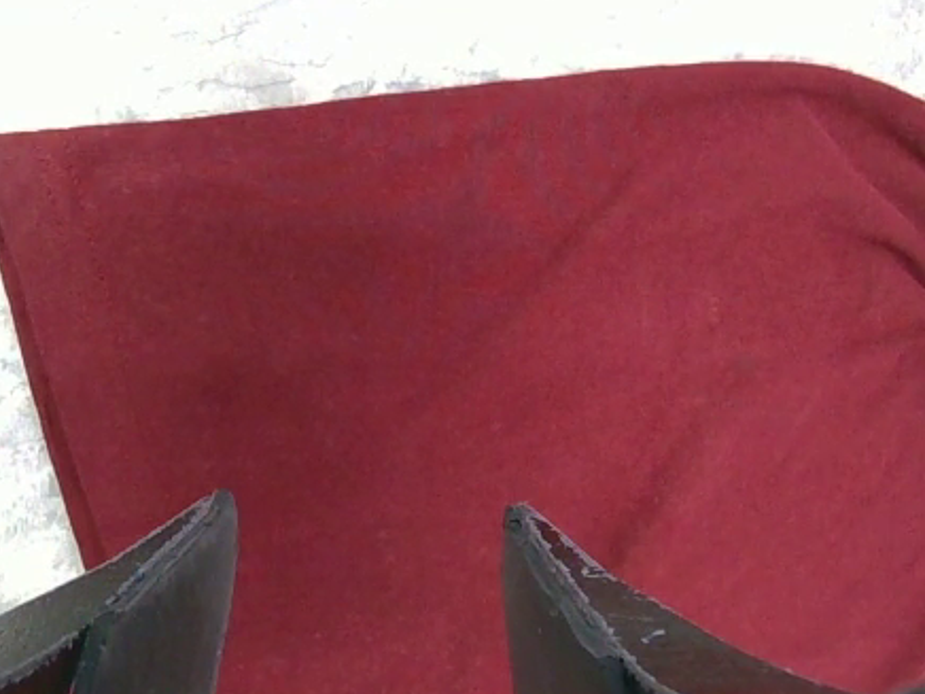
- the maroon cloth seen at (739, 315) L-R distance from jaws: Right 5.1 inches.
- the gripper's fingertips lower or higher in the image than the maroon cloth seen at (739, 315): Lower.
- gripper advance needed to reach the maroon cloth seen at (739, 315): 5.8 inches.
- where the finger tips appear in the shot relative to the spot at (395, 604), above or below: Above.
